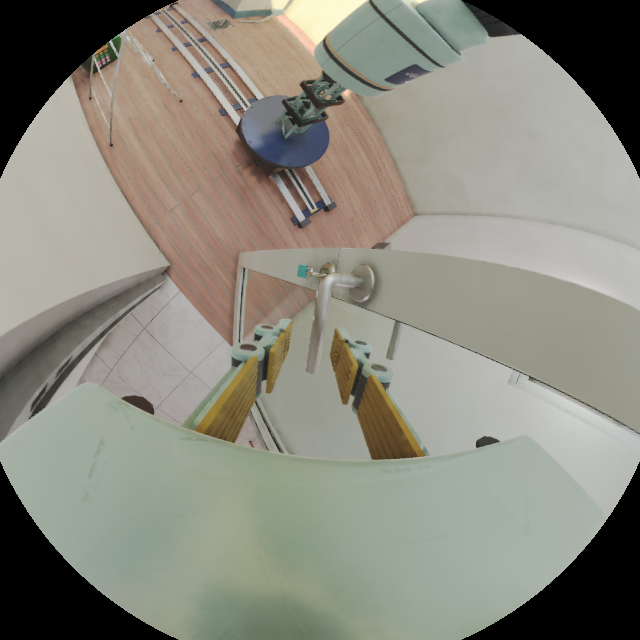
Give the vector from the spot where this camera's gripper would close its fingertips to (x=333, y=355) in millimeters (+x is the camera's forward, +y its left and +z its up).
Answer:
(3, -21, -10)

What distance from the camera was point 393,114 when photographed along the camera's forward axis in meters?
1.014

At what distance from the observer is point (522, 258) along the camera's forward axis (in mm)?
698

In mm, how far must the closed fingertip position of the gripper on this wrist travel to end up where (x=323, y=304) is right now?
54

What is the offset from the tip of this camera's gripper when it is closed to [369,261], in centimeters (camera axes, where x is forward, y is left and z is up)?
(5.0, -6.9, 9.7)

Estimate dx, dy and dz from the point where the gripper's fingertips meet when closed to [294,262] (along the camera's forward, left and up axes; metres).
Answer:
(0.238, 0.046, 0.147)

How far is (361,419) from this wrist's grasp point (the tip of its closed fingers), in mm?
95

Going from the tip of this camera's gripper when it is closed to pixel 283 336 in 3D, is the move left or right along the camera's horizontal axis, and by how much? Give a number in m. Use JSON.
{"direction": "left", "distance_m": 0.020}

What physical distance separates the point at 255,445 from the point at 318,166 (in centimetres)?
220.3

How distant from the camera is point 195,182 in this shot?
0.830m

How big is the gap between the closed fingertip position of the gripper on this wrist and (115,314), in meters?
0.478

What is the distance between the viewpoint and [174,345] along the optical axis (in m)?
1.029

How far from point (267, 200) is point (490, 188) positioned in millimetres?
1540

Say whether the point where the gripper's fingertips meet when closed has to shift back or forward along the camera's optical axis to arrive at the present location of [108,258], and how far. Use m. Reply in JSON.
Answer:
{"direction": "forward", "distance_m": 0.087}

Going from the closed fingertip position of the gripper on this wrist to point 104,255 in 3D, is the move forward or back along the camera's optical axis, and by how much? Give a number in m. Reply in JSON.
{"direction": "forward", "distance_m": 0.073}

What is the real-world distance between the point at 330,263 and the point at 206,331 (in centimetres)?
106.6

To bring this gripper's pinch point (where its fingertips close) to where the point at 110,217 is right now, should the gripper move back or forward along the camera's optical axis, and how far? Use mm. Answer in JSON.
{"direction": "forward", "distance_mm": 177}

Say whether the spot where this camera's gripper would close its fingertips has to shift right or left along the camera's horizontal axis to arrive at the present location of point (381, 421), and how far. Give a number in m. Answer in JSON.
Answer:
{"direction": "right", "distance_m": 0.037}

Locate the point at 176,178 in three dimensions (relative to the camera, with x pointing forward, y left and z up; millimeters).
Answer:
(765, 771, 760)

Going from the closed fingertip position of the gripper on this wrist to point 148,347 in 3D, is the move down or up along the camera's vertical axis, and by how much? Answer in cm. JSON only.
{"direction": "down", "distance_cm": 13.6}
